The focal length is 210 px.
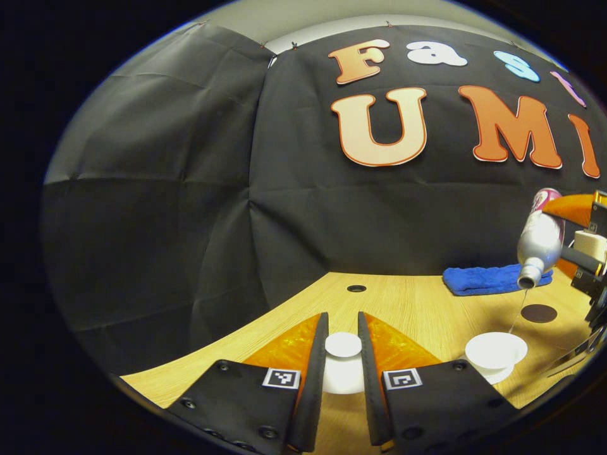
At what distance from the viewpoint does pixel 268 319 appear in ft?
1.329

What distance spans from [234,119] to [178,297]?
68.5 cm

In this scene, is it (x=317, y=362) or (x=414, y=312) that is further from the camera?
(x=414, y=312)

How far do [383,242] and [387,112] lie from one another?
52.4cm

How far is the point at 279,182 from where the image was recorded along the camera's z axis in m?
0.731

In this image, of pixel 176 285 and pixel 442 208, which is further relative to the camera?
pixel 442 208

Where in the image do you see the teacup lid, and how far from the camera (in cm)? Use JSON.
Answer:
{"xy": [343, 345], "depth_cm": 9.5}

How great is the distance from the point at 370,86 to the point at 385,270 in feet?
2.594

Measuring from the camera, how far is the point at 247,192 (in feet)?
2.375

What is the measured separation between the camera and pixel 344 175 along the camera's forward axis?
26.27 inches

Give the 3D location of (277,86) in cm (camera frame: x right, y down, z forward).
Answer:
(-15.8, -72.7, 71.4)

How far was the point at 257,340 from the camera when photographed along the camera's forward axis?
1.033 feet

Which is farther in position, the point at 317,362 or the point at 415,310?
the point at 415,310

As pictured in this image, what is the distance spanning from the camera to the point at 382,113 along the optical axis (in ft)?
1.808

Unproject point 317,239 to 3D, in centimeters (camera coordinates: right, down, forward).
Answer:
(5.2, 5.2, 75.3)

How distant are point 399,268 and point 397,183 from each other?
1.109ft

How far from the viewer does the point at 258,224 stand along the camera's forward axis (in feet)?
2.461

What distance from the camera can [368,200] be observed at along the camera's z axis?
2.107 feet
